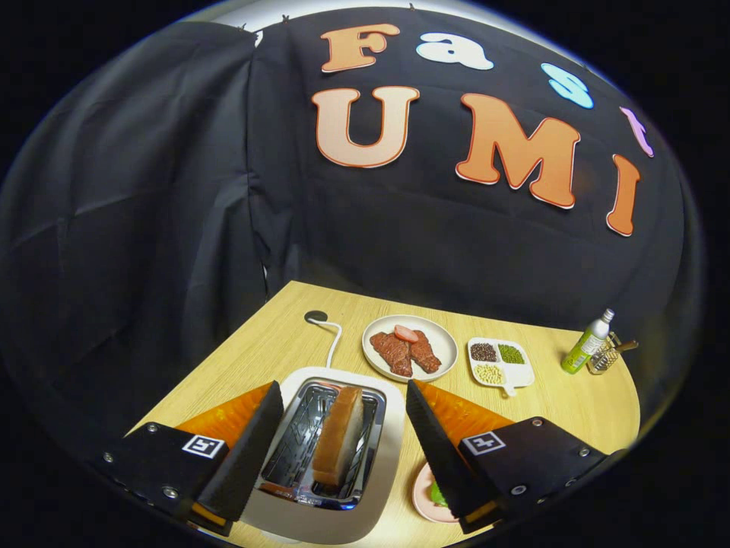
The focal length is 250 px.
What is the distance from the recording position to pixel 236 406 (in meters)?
0.097

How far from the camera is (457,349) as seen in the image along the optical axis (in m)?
0.469

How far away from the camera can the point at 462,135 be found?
0.534 metres

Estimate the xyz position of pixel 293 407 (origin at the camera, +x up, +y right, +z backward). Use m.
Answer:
(-0.137, -0.062, -0.187)

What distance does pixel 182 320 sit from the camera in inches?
25.83

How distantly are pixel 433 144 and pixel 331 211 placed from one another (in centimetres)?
40.4

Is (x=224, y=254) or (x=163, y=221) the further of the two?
(x=224, y=254)

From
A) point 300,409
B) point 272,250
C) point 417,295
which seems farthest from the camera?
point 272,250

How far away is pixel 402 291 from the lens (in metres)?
0.821

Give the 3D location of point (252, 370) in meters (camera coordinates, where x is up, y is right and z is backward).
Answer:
(-0.198, -0.200, -0.383)

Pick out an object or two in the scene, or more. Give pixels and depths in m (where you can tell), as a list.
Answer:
- pink plate [424,498]
- white toaster [384,442]: 0.156 m
- green bottle [587,342]
- wooden table [560,403]

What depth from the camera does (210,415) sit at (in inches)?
3.27

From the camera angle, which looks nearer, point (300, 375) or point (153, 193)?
point (300, 375)

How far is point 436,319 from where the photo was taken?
628mm

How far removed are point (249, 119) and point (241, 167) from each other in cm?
20.5

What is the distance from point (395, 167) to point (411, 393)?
0.673 m

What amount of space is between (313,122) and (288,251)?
1.860ft

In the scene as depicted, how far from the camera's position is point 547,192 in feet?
1.709
